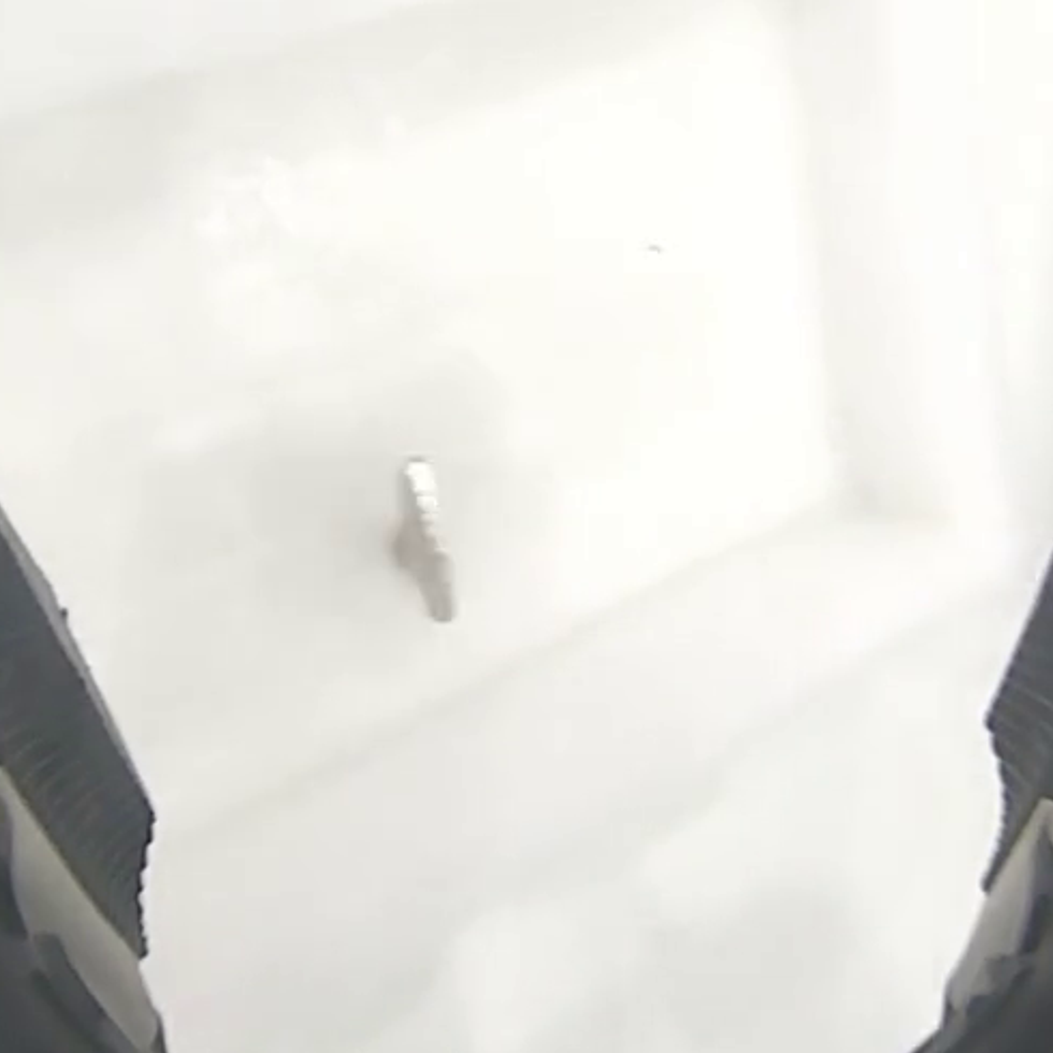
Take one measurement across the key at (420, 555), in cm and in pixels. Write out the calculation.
True size: about 3.0 cm
Endpoints: (402, 464), (434, 619)
Size in the image = sqrt((434 - 402)^2 + (619 - 464)^2) = 158 px
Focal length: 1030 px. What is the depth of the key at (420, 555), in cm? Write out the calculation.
Distance from the camera = focal length * true size / size in the image = 1030 * 3.0 / 158 = 19.6 cm
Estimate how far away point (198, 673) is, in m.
0.171
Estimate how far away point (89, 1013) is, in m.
0.073
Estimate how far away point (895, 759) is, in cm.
29.8
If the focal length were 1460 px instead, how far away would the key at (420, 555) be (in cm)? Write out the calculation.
Distance from the camera = focal length * true size / size in the image = 1460 * 3.0 / 158 = 27.7 cm
